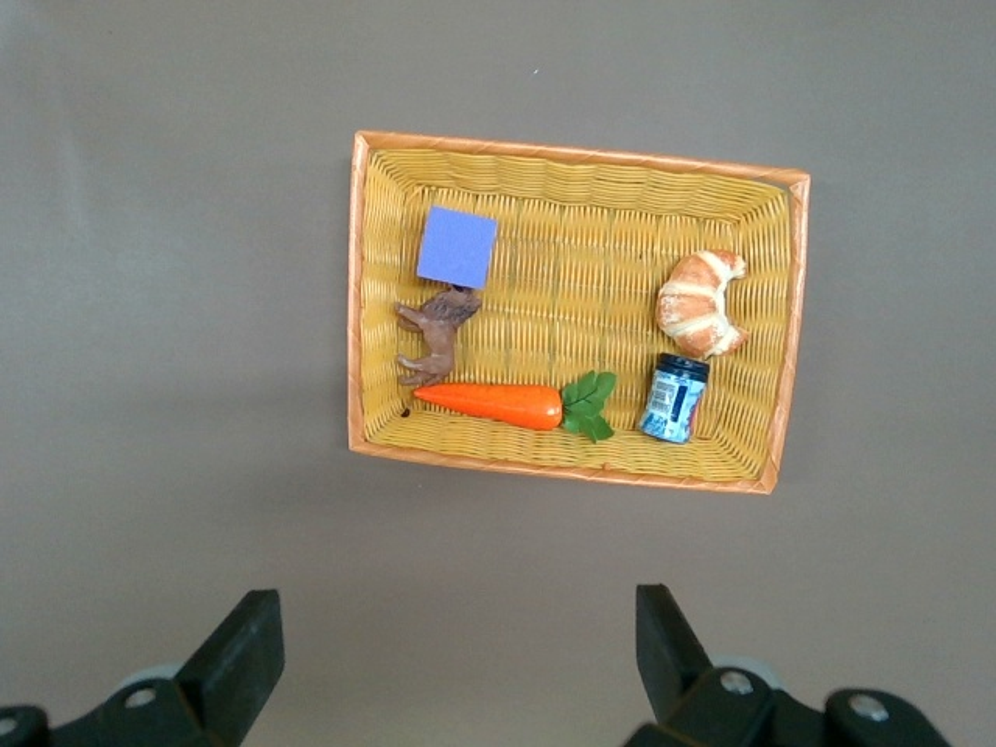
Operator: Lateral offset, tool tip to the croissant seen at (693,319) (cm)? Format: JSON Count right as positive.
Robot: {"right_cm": 18.7}
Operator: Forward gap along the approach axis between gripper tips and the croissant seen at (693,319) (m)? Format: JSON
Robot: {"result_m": 0.387}
